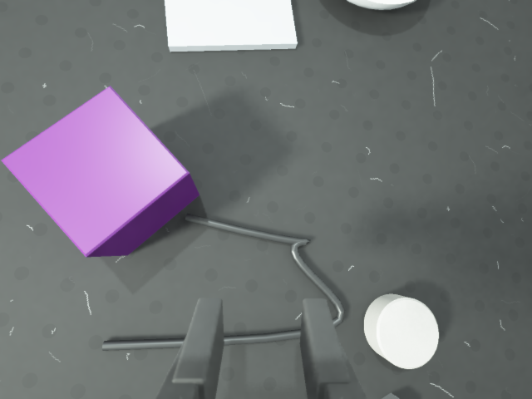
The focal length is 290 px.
> In this image, is pixel [473, 322] over 9 centimeters away from the camera?
Yes.
> In this image, is the cylinder seen at [401, 330] over 30 centimeters away from the camera?
No.
> In this image, is pixel [435, 159] over 10 centimeters away from the camera?
Yes.
